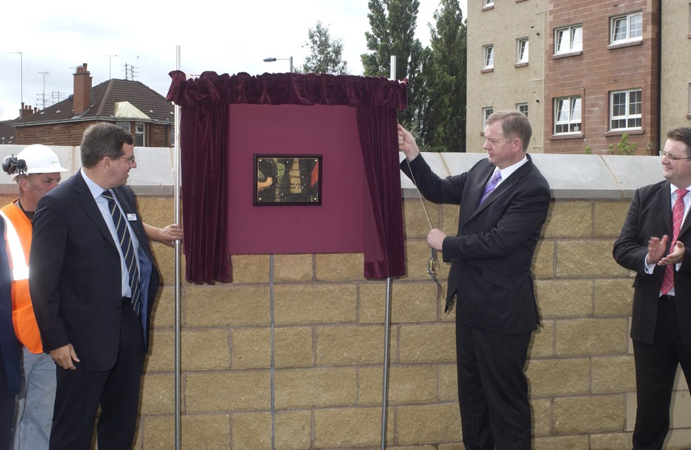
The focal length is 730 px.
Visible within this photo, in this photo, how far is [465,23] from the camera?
122 feet

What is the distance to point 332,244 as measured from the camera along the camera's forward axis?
3650 millimetres

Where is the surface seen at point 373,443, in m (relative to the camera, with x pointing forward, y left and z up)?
(4.14, -0.16, -1.24)

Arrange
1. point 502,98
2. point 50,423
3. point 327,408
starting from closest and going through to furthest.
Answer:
1. point 50,423
2. point 327,408
3. point 502,98

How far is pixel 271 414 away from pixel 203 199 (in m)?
1.32

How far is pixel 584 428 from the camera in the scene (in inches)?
173

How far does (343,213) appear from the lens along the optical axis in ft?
12.0

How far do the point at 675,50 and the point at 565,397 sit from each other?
21.1 m

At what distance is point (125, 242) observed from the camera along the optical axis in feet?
10.6

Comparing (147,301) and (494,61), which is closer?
(147,301)

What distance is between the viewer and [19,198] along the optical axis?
3482mm

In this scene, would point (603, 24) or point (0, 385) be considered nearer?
point (0, 385)

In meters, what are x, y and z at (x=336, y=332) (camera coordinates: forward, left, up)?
(4.03, 0.05, -0.60)

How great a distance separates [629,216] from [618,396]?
4.14 ft

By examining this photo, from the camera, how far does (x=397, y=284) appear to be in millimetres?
4102

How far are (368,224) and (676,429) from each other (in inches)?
96.2

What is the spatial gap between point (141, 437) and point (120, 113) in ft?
151

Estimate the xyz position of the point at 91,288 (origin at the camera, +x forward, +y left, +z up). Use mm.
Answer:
(3059, 1066, -267)

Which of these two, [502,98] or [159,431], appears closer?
[159,431]

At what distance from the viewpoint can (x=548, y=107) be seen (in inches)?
1048

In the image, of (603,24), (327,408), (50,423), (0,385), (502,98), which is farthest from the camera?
(502,98)

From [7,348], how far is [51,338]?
209 millimetres

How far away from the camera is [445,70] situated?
1435 inches
